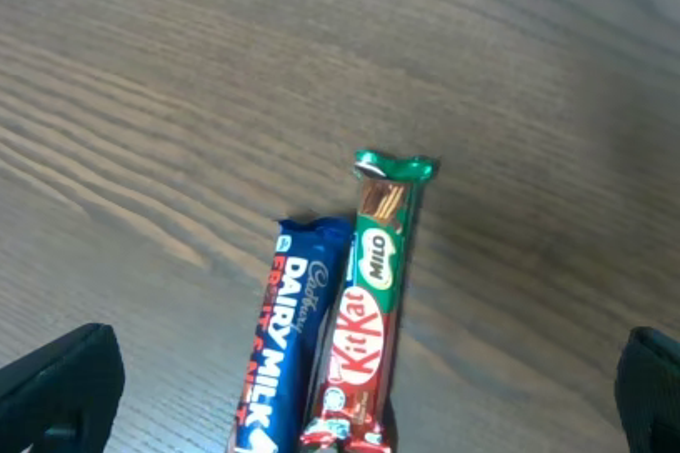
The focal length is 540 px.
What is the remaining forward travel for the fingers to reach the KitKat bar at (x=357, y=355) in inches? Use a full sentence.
The axial distance from the jaws to the KitKat bar at (x=357, y=355) is 4.1 in.
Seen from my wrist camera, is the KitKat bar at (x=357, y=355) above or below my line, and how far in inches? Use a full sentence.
Viewed through the wrist-mounted camera, the KitKat bar at (x=357, y=355) is displaced vertically from the gripper's boresight by 4.2 in down.
